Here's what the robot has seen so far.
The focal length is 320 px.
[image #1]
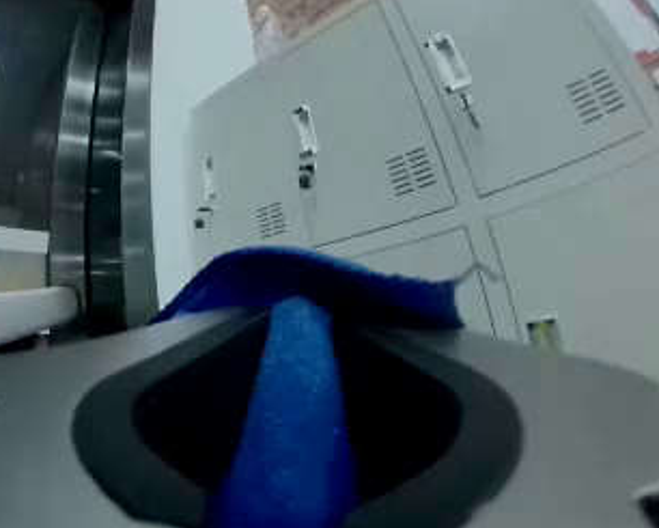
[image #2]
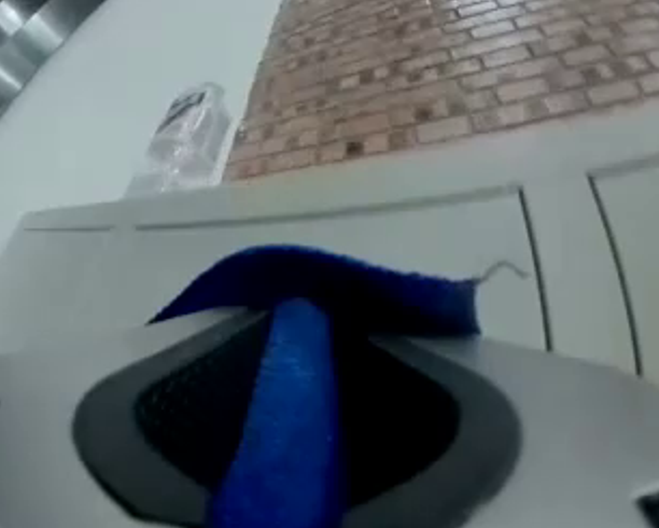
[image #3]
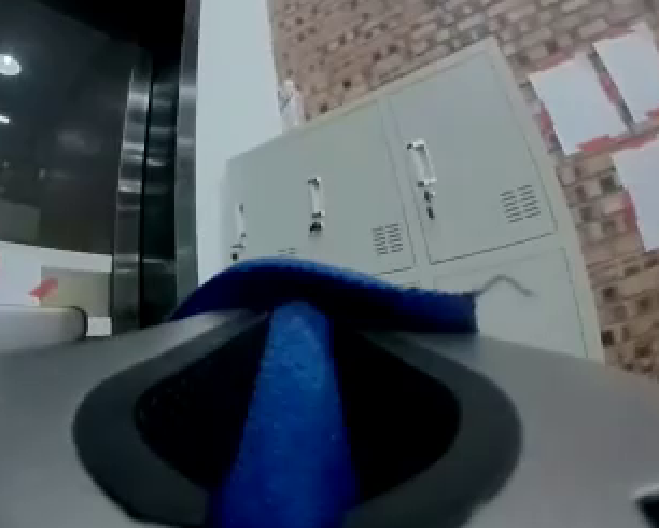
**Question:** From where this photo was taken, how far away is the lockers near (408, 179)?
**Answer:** 71.7 cm

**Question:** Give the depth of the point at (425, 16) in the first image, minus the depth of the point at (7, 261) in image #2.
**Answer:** 10.5 cm

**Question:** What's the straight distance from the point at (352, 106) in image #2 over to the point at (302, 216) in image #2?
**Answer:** 68.4 cm

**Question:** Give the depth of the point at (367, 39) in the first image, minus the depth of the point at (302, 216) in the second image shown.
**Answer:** 32.0 cm

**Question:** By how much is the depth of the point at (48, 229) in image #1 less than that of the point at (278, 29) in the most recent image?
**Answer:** 81.8 cm

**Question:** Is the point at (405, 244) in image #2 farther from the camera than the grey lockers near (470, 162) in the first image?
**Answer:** no

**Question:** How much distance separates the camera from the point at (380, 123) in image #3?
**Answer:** 74.3 cm

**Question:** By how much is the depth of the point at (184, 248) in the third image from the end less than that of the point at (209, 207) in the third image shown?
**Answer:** 25.9 cm

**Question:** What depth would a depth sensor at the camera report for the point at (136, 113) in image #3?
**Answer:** 98.2 cm

